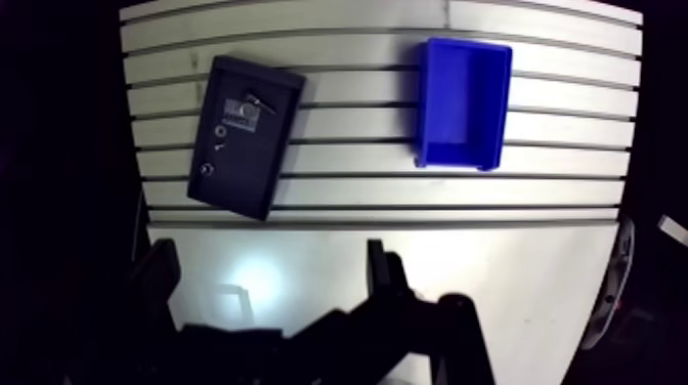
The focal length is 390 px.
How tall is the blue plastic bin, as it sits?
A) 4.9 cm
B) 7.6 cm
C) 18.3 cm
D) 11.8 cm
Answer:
B
